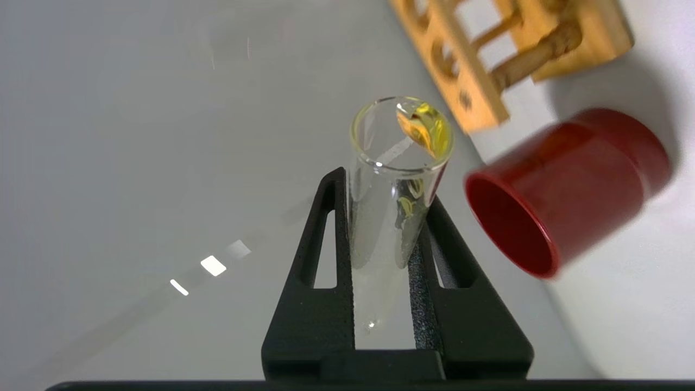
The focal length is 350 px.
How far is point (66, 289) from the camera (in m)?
0.374
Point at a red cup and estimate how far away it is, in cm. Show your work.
Pixel: (556, 194)
Edges: (535, 136), (607, 234)
Size in the image = √((607 − 535)² + (234 − 136)²) = 122 px
Physical size ≈ 6.9 cm
Depth = focal length × physical size ÷ size in the image = 350 × 6.9 ÷ 122 = 19.8 cm
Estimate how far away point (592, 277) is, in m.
0.332
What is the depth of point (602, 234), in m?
0.198
